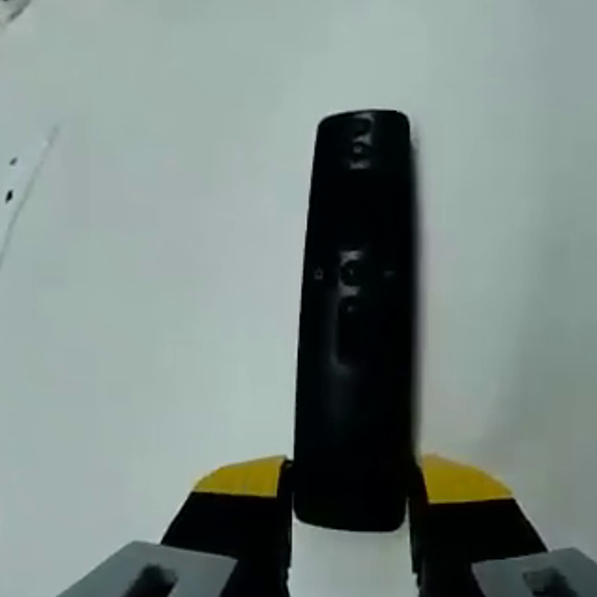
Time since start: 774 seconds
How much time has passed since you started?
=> 774 seconds have passed since the start.
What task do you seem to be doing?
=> Grasping a remote
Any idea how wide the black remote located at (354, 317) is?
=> 37 mm.
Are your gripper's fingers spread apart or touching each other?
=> Spread apart
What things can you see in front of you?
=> I see a black remote on a pale surface, and two black gripper fingers with yellow parts.
